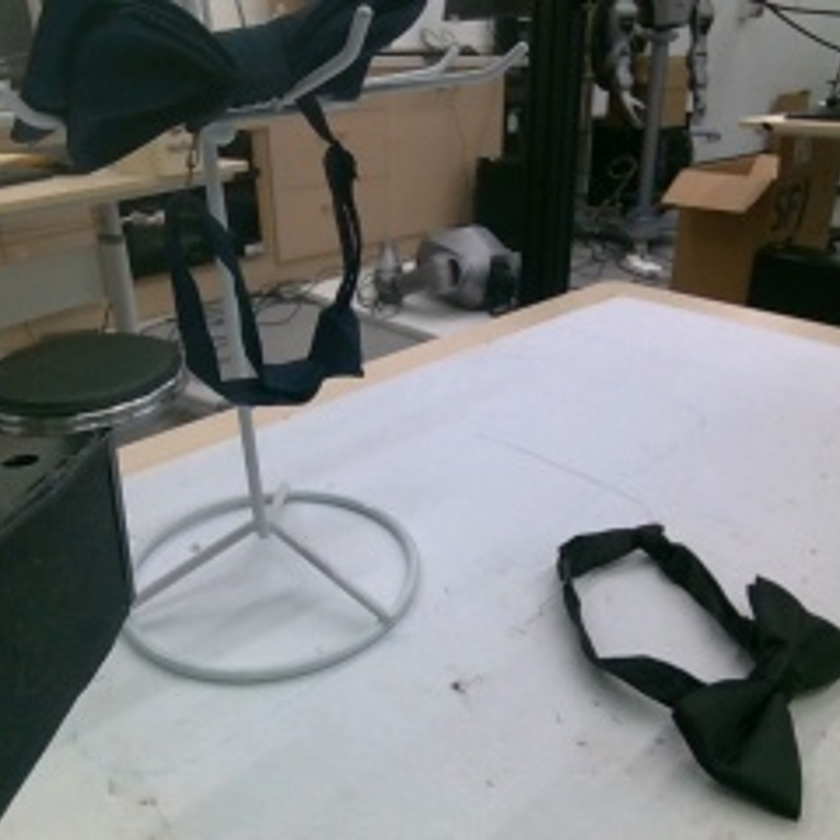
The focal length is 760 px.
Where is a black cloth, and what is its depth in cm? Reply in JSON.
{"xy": [736, 726], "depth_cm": 25.0}
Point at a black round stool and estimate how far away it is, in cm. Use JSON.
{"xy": [89, 379], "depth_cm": 114.1}
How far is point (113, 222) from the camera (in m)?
1.89
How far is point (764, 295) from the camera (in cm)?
217.8
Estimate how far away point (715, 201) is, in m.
2.16
